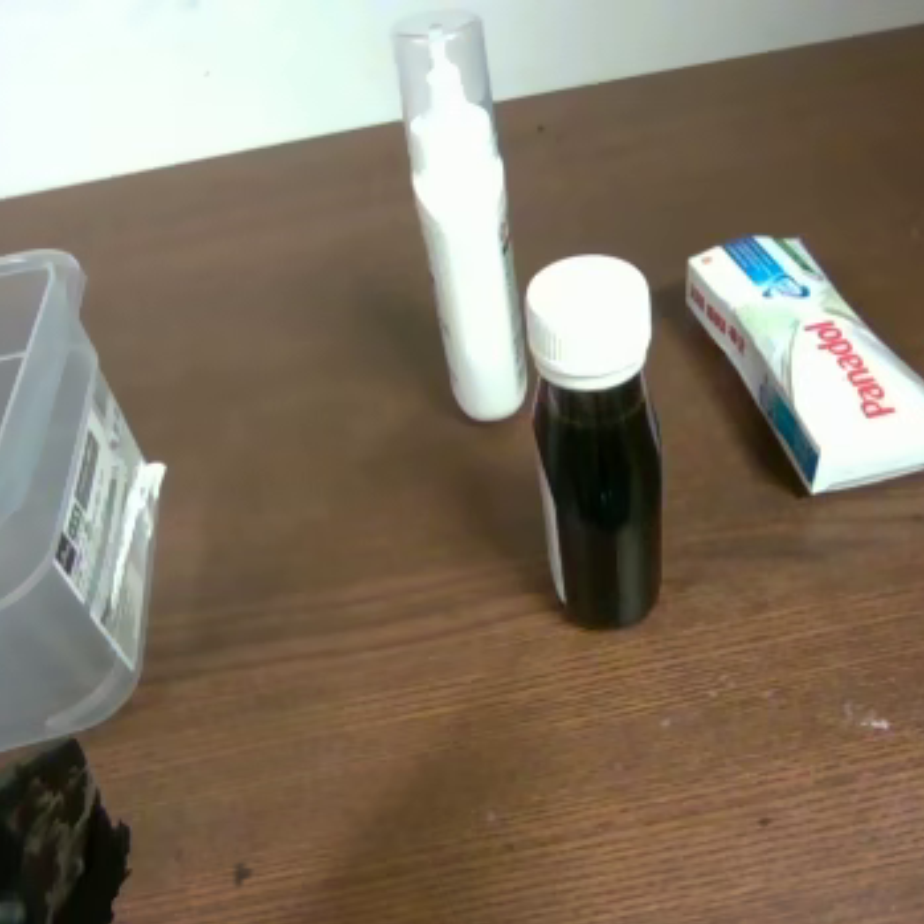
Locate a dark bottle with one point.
x=597, y=454

